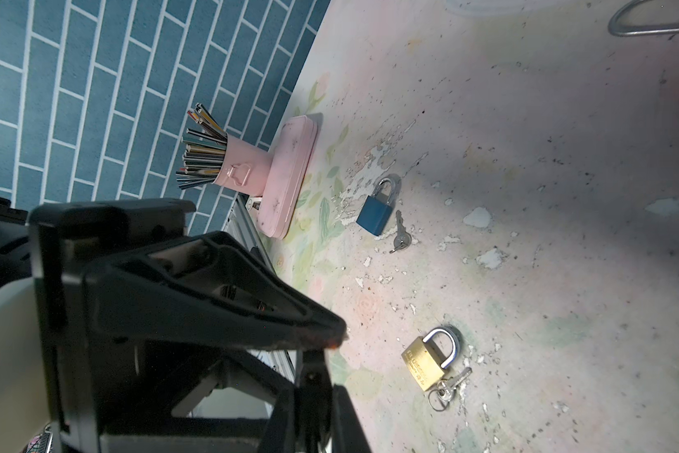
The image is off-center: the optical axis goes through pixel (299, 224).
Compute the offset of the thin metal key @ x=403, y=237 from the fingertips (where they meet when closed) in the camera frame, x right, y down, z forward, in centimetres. [10.2, -5.4, 20.5]
